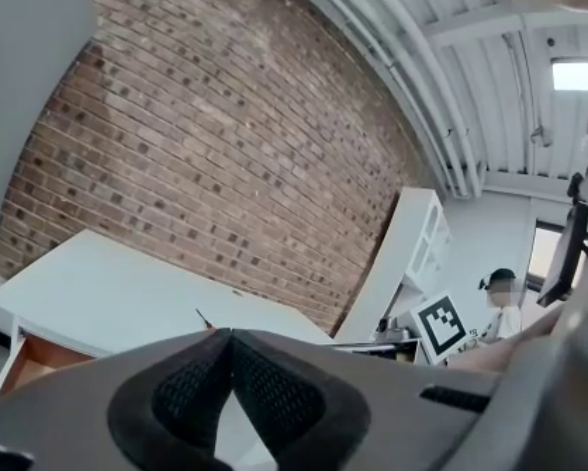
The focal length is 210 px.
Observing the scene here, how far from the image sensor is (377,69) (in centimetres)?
145.1

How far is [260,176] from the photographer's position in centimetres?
103.3

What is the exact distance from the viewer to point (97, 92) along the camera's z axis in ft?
1.638

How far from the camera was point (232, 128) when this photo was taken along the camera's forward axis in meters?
0.891

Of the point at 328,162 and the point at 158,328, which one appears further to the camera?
the point at 328,162

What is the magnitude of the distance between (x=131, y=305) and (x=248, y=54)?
1.197 metres

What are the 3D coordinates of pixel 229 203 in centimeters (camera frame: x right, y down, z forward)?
(-29.8, -15.5, 96.4)

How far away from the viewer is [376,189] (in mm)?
1641

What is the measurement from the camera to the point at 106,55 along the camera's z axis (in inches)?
18.61

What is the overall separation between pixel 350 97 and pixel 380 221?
37.63 inches

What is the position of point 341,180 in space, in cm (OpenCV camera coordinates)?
(31.1, -34.9, 138.6)

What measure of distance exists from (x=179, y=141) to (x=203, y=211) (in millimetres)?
333

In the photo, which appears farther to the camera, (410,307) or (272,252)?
(410,307)

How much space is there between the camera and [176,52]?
0.651m

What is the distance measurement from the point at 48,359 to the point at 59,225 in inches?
22.90

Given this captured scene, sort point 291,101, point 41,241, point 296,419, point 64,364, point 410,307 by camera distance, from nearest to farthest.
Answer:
1. point 296,419
2. point 64,364
3. point 41,241
4. point 291,101
5. point 410,307

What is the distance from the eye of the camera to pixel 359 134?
1.422 m
